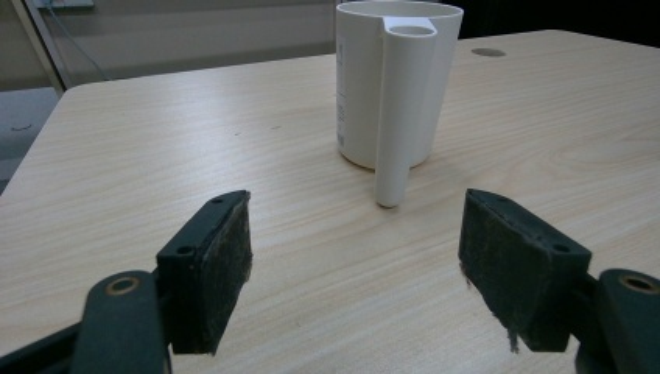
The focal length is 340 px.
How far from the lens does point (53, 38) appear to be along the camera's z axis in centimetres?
124.9

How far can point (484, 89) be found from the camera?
370mm

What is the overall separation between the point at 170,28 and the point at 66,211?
4.896ft

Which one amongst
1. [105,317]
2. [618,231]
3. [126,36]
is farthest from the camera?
[126,36]

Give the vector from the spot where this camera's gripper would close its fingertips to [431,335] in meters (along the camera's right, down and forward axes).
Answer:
(0.032, 0.053, 0.023)

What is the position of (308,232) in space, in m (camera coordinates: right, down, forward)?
(-0.012, 0.025, 0.185)

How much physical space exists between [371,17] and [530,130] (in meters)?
0.192

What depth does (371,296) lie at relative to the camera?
152mm

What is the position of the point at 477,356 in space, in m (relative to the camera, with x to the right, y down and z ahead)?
(0.057, 0.065, 0.130)

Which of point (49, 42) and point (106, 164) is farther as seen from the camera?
point (49, 42)

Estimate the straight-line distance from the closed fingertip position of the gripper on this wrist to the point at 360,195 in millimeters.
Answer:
100

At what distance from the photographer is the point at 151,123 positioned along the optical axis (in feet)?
0.988

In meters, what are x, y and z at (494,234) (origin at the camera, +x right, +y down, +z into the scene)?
(0.040, 0.012, 0.082)

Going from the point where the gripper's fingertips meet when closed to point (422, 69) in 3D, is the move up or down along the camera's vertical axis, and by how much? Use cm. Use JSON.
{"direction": "up", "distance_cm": 6.0}

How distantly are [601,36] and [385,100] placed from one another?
4.185ft

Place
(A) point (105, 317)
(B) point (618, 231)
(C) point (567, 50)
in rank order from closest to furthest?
(A) point (105, 317) < (B) point (618, 231) < (C) point (567, 50)

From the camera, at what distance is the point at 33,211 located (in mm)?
201

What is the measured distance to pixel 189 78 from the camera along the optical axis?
403 mm

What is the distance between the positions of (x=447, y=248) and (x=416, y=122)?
0.067 metres

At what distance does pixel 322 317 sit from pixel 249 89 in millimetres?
292

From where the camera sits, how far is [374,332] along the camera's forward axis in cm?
13.8

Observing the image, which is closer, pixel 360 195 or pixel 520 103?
pixel 360 195

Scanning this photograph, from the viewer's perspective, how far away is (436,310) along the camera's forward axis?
14.6 cm

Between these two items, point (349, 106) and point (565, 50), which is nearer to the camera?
point (349, 106)

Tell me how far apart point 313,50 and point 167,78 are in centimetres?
139.2

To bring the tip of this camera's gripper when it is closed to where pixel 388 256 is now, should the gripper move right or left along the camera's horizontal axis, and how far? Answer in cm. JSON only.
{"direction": "right", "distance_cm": 2.0}

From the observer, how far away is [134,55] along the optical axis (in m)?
1.418
